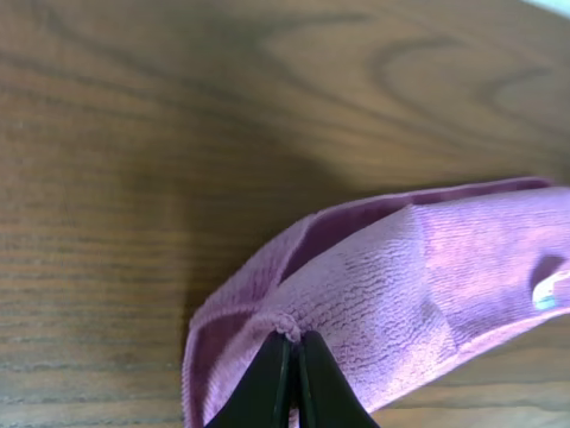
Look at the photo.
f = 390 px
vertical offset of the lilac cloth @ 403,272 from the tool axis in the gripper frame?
2.8 centimetres down
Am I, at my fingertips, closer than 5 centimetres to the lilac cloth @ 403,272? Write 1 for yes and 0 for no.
0
